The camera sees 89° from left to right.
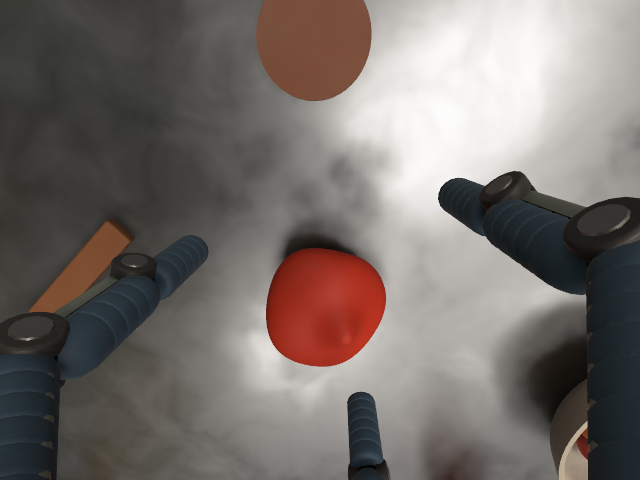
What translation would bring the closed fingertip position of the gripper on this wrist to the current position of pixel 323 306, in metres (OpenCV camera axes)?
(-0.005, 0.016, 0.039)

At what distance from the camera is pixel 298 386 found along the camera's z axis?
28.7 centimetres

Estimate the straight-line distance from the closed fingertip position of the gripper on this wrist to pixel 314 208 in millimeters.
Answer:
83

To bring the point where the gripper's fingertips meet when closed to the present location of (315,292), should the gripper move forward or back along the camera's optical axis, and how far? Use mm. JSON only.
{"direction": "forward", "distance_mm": 39}

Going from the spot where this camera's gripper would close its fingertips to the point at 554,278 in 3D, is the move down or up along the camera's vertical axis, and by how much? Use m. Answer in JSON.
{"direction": "up", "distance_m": 0.017}

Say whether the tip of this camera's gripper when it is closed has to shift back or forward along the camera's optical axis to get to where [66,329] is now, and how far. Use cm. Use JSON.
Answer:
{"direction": "back", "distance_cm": 8.2}

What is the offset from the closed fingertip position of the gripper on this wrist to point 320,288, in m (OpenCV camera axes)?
(-0.007, 0.005, 0.039)

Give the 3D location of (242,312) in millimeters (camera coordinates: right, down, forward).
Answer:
(-62, 58, 264)

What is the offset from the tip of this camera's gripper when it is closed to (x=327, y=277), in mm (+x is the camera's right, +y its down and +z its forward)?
(-3, -2, 40)

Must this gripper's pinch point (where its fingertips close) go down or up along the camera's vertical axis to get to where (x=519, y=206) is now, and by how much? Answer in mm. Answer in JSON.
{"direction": "up", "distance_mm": 35}

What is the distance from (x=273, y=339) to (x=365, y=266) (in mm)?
79

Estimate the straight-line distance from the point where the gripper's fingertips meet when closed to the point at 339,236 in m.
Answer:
0.08

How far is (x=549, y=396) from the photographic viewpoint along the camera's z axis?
0.28 meters

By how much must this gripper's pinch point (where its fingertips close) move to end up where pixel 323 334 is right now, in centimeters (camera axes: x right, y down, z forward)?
(-0.5, 3.4, 4.0)

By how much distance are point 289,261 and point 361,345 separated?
0.08 m

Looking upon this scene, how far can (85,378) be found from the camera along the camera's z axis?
11.63 inches

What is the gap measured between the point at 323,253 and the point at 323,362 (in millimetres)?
76

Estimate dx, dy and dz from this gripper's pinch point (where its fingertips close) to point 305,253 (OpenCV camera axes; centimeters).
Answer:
(-1.7, -1.6, 4.9)

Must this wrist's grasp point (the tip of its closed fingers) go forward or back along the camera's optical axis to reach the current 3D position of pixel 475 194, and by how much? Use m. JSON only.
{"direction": "back", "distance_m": 0.051}

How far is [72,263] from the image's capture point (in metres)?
0.25
